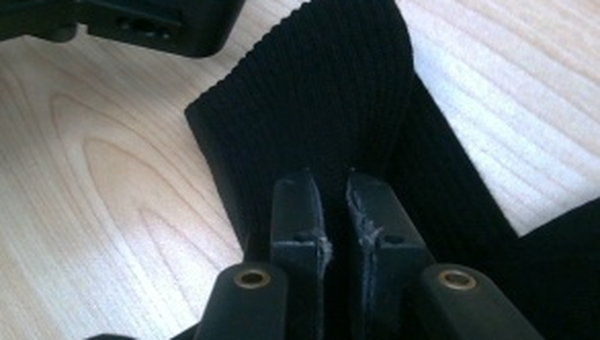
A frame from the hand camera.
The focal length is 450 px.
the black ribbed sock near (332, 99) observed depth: 11.5 cm
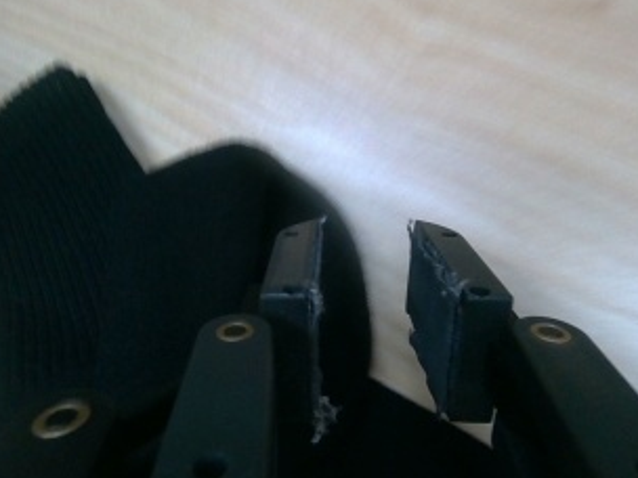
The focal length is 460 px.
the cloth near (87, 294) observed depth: 13.6 cm
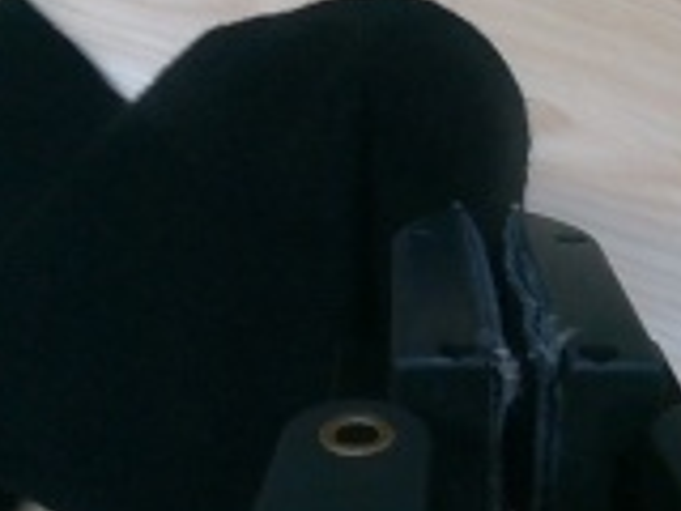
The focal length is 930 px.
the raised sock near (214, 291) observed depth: 21.4 cm
